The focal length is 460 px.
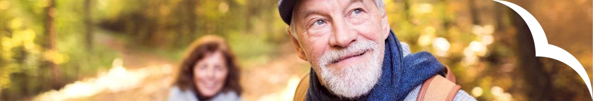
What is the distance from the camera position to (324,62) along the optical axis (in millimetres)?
1248

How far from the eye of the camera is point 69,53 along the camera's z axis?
3.46m

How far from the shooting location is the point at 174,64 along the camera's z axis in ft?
11.9

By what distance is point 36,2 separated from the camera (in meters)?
3.34

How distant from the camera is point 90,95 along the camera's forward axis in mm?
3523

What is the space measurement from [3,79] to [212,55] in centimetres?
147

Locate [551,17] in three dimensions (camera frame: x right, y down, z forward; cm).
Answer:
(171, -22, 311)

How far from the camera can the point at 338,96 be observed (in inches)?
52.6

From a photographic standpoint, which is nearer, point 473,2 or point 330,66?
point 330,66

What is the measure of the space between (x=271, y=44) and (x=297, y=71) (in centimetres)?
30

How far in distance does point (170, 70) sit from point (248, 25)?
71 centimetres

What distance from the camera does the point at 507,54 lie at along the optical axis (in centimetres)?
333

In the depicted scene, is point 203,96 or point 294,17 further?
point 203,96

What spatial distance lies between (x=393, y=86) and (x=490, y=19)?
8.20 ft

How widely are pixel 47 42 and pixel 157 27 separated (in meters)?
0.78

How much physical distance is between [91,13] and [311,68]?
2.59 metres

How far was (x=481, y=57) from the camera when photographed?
11.1 feet

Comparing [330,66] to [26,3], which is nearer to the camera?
[330,66]

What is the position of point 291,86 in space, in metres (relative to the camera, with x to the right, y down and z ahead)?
(-0.04, 0.30, 3.76)

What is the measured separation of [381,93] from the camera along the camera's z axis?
123cm

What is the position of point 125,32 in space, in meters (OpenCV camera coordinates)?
(-1.33, -0.14, 3.60)
